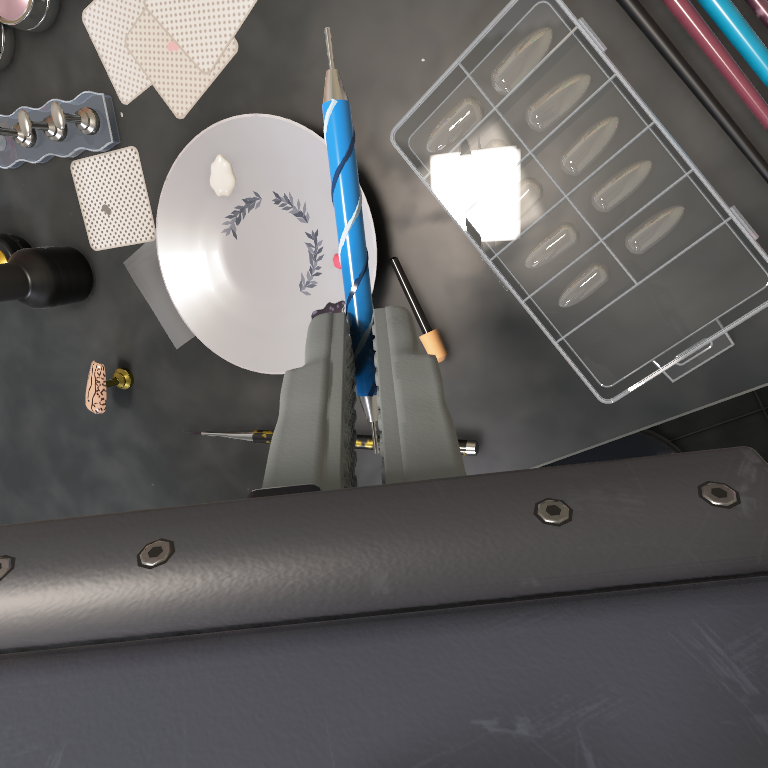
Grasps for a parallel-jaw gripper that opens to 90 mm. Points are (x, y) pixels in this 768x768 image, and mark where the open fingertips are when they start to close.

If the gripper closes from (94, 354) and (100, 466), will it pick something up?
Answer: No

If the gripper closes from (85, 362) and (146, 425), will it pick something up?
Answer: Yes

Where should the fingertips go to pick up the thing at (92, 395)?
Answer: [[117, 436], [120, 320]]

